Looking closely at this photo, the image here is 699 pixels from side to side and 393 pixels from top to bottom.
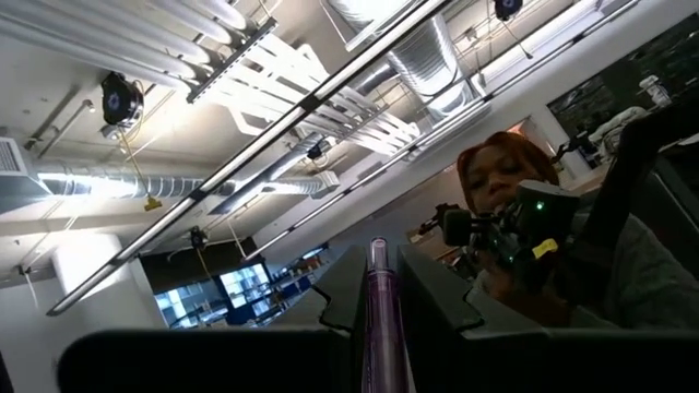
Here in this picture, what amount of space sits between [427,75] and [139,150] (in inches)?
106.03

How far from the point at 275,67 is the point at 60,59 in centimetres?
127.1

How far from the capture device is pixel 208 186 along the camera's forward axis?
8.881ft

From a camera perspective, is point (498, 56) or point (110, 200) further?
point (498, 56)

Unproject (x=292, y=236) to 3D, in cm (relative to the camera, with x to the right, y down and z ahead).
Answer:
(-93.4, 57.0, 554.0)

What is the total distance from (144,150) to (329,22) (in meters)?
1.950

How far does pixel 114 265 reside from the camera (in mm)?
3074

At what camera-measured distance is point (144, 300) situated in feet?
14.374

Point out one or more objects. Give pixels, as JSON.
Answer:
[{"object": "purple pen", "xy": [379, 286]}]

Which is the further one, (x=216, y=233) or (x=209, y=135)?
(x=216, y=233)

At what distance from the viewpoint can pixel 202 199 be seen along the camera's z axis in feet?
9.275

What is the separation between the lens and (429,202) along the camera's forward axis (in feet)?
15.496

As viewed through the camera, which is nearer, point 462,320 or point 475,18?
point 462,320

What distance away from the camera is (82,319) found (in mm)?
3799

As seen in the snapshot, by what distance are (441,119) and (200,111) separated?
2773 mm

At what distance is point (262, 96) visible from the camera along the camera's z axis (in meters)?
2.581

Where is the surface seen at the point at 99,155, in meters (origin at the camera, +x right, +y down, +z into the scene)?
(-2.101, -0.370, 2.919)

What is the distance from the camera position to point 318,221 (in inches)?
211.46
